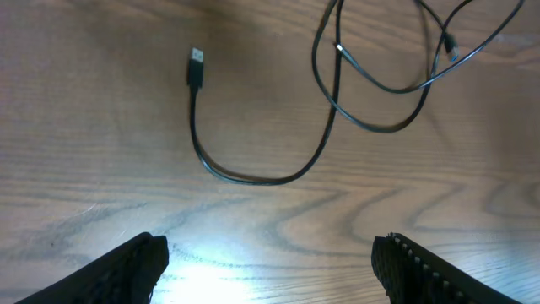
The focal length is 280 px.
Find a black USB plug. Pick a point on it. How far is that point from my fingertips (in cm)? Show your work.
Where the fingertips would meet: pixel (269, 249), depth ≈ 9.5 cm
Black USB plug: pixel (196, 68), depth ≈ 28.0 cm
Forward = object depth − fingertip depth = 28.0 − 9.5 = 18.5 cm
Right of the fingertips ≈ -7.7 cm
Down from the fingertips ≈ -11.9 cm
Total distance = √(forward² + right² + down²) = √(18.5² + (-7.7)² + (-11.9)²) = 23.3 cm
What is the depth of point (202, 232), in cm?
27.9
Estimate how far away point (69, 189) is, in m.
0.244
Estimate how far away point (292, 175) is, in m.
0.311
